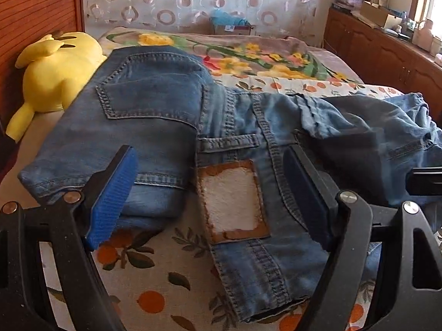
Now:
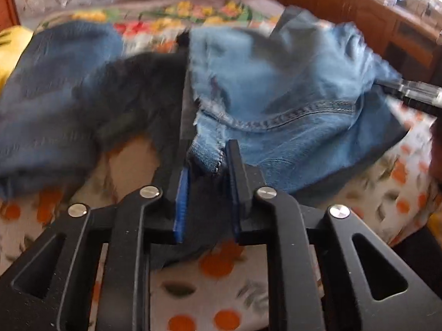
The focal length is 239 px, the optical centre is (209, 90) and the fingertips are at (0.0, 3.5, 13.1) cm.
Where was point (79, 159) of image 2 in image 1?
[169, 207]
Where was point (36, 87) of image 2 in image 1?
[121, 111]
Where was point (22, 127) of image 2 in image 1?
[103, 155]
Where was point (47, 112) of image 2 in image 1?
[136, 145]
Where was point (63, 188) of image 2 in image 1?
[135, 233]
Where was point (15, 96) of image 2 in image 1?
[92, 114]
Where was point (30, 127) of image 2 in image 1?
[114, 157]
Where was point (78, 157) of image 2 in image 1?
[168, 205]
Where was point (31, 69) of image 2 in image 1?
[113, 87]
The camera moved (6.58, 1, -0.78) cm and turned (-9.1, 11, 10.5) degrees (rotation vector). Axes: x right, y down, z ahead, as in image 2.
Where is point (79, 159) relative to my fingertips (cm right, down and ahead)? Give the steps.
Same point in image 1: (169, 207)
Lens distortion: too large to triangulate
Depth ≈ 18.1 cm
Right of the camera ≈ -11.5 cm
Down from the camera ≈ 6.1 cm
From the fingertips = (right, down, depth) − fingertips = (-11.5, 6.1, 18.1) − (0.0, 3.5, 13.1) = (-11.5, 2.6, 5.0) cm
If I closed now, would that point be between the fingertips? no
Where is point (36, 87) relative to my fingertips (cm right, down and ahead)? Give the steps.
Same point in image 1: (121, 111)
Lens distortion: too large to triangulate
Depth ≈ 21.6 cm
Right of the camera ≈ -19.4 cm
Down from the camera ≈ -0.3 cm
From the fingertips = (right, down, depth) − fingertips = (-19.4, -0.3, 21.6) − (0.0, 3.5, 13.1) = (-19.4, -3.8, 8.5) cm
If I closed now, would that point be between the fingertips? no
